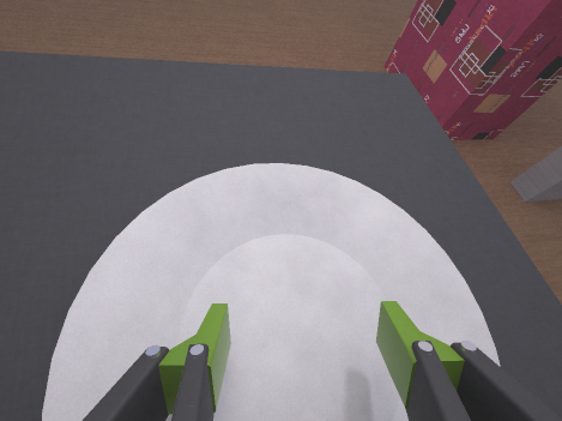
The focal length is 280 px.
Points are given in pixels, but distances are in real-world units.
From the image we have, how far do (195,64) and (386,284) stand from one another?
24.8 cm

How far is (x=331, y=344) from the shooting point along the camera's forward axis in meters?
0.149

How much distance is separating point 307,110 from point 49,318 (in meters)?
0.229

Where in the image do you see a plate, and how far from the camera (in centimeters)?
(282, 296), 15.8 centimeters

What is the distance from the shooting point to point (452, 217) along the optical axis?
0.714 ft

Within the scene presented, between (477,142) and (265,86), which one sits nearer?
(265,86)

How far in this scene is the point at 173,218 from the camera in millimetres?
157

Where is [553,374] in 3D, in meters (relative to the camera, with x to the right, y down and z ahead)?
(0.164, 0.099, 0.166)

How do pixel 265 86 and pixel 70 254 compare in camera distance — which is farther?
pixel 265 86

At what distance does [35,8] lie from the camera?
1219mm

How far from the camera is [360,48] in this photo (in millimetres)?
1565

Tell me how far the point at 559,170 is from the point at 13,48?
210.3cm

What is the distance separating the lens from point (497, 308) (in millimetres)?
183

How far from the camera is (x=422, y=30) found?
1.227 meters

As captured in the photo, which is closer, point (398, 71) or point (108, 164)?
point (108, 164)

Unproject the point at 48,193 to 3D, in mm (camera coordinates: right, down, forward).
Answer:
(-140, -10, 169)

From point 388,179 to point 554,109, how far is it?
212.6cm

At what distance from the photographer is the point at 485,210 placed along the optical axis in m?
0.228
